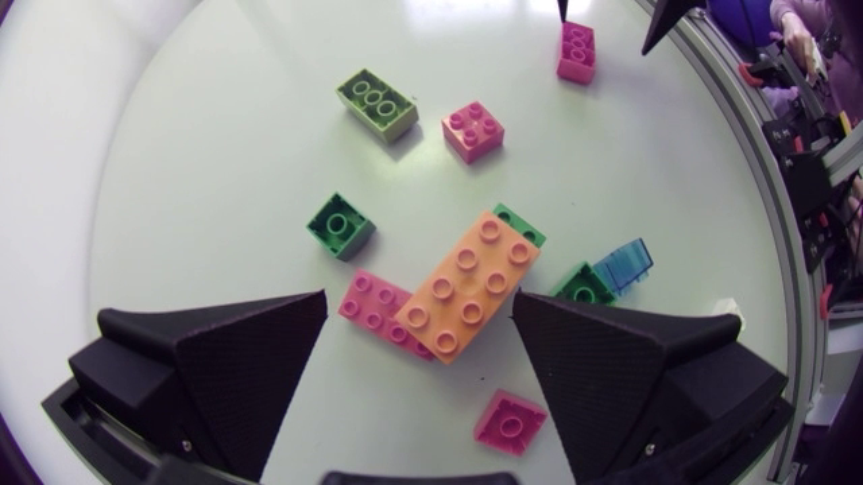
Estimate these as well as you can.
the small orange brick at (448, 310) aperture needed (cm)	3.0
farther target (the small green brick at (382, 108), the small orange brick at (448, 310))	small green brick
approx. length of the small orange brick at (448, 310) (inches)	2.4
